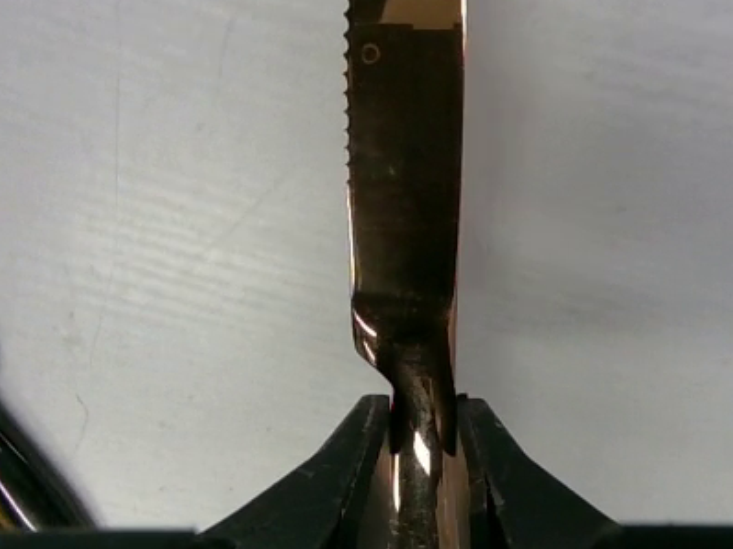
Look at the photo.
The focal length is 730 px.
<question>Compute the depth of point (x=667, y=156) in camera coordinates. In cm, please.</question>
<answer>13.8 cm</answer>
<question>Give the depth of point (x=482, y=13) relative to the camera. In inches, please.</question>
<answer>5.1 in</answer>
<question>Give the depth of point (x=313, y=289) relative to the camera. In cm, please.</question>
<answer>15.6 cm</answer>
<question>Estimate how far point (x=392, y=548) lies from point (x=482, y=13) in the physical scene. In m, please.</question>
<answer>0.101 m</answer>
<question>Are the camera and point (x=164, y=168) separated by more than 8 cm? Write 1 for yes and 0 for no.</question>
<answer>1</answer>
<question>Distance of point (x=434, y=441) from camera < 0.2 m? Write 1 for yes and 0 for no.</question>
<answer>1</answer>
